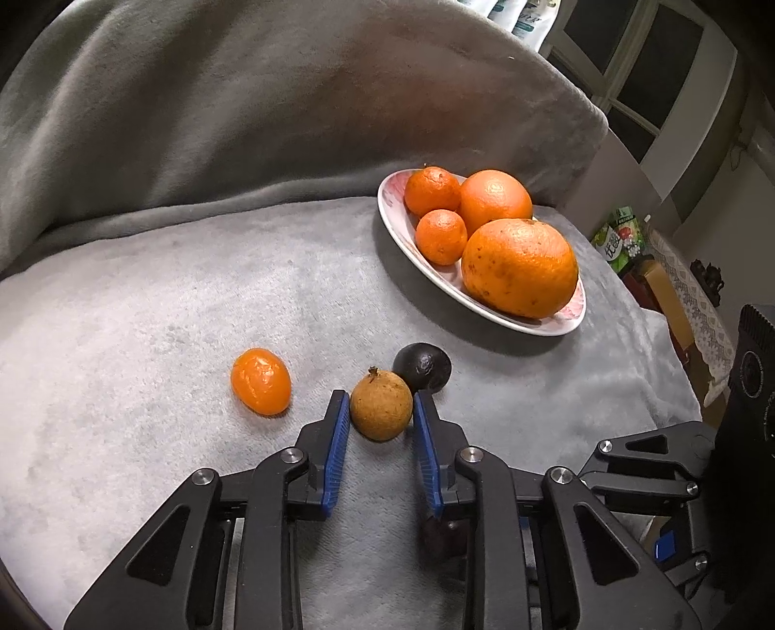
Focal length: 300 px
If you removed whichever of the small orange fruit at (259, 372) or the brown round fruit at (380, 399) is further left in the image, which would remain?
the brown round fruit

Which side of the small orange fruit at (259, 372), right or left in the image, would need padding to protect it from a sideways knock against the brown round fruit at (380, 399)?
right

